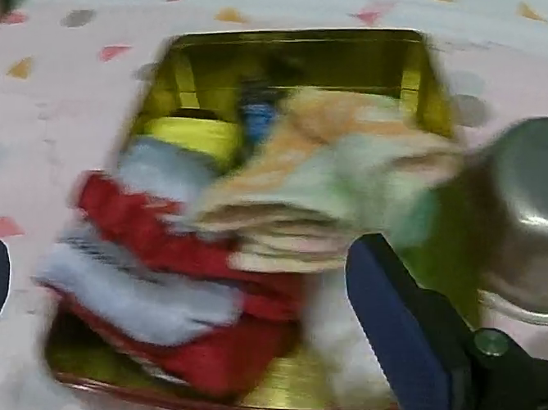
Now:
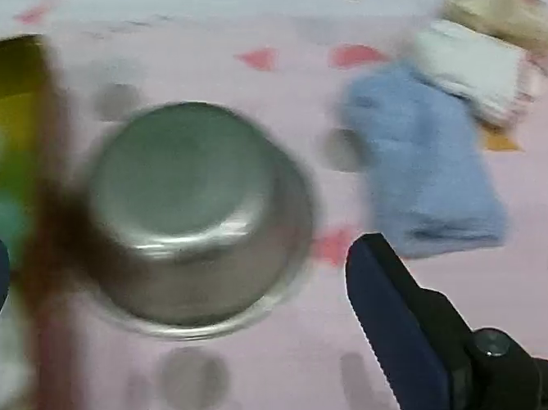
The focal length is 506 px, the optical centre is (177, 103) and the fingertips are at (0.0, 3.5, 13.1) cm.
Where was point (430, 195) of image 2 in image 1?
out of view
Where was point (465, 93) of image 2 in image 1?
out of view
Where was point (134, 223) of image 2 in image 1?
[539, 212]
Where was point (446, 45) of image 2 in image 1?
out of view
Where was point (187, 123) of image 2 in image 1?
out of view
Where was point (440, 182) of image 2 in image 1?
out of view
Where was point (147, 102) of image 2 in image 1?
[500, 115]
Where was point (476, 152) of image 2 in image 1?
out of view
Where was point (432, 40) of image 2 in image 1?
out of view
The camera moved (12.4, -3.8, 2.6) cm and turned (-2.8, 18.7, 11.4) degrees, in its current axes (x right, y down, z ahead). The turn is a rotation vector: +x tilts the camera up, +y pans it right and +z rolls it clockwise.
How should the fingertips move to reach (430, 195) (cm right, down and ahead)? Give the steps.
Match in image 1: out of view, so can't triangulate
Depth ≈ 20.7 cm
Right of the camera ≈ 11.5 cm
Down from the camera ≈ 4.2 cm
Offset = (right, down, depth) - fingertips = (11.5, 4.2, 20.7) - (0.0, 3.5, 13.1) = (11.5, 0.7, 7.6) cm
If I closed now, would that point be between the fingertips? no
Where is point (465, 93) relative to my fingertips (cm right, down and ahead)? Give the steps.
Match in image 1: out of view, so can't triangulate
Depth ≈ 25.4 cm
Right of the camera ≈ 16.4 cm
Down from the camera ≈ -0.6 cm
Offset = (right, down, depth) - fingertips = (16.4, -0.6, 25.4) - (0.0, 3.5, 13.1) = (16.4, -4.1, 12.3) cm
If I closed now, would that point be between the fingertips? no
